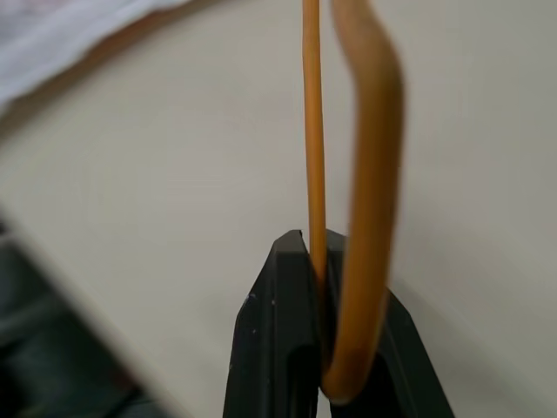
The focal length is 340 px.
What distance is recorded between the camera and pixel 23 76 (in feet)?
0.549

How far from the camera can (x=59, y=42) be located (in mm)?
166

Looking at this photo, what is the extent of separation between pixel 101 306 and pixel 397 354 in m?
0.143

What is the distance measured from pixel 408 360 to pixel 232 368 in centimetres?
3.0

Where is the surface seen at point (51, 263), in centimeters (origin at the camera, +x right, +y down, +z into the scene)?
(-10.7, 2.6, 16.4)

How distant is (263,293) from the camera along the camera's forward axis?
6.7cm

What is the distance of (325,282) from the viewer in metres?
0.069

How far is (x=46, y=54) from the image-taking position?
0.547 feet

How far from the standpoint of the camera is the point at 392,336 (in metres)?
0.061

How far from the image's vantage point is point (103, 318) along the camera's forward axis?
156mm

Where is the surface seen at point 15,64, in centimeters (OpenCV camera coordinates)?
(-12.8, -7.1, 16.7)

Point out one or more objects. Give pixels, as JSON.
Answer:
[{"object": "wire", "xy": [361, 210]}]

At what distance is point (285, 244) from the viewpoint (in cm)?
7.5

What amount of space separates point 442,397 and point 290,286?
3.0 cm
